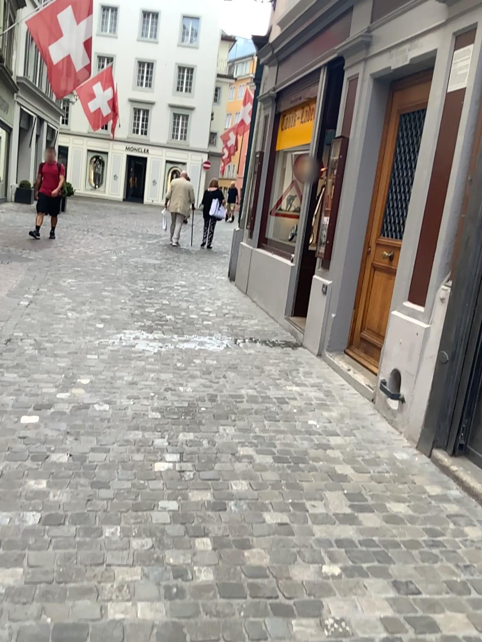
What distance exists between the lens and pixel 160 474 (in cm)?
319

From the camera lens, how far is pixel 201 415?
13.3 ft

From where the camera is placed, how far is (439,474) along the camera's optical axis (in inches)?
139

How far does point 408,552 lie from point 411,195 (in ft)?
7.57

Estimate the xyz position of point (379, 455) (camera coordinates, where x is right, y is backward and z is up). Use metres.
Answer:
(0.78, -3.73, -0.76)

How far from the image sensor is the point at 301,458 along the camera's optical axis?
3.56 metres

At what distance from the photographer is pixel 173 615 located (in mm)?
2146

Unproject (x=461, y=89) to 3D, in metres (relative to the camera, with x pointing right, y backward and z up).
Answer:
(1.26, -3.86, 1.32)

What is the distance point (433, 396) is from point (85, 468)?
1.93m

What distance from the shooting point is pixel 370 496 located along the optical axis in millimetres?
3186

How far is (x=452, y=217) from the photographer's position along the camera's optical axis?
3.71m

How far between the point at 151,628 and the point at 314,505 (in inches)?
44.8

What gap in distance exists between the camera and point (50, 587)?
7.31 ft

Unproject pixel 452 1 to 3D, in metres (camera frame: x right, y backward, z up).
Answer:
(1.23, -3.95, 1.86)

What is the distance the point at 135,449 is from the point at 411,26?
339 cm

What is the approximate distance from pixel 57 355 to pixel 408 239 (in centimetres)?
263

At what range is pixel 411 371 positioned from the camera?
3988mm

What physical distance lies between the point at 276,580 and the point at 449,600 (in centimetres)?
62
